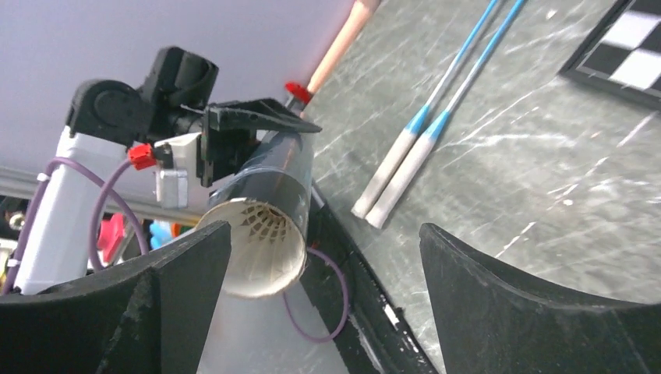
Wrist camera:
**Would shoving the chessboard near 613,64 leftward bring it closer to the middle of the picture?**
yes

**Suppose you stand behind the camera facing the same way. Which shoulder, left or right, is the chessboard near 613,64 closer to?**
right

